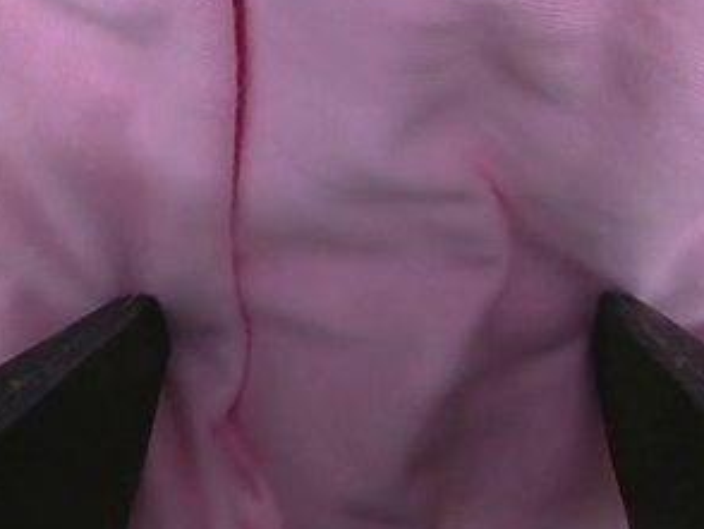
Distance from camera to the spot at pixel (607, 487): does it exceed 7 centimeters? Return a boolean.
true
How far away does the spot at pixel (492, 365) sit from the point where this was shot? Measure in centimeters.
approximately 14.5 centimeters
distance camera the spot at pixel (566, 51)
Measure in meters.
approximately 0.125 meters
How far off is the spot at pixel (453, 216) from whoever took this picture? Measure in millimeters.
approximately 136 millimeters
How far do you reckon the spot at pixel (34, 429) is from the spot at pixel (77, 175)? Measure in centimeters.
approximately 4.7 centimeters
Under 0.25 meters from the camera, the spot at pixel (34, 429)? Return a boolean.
true
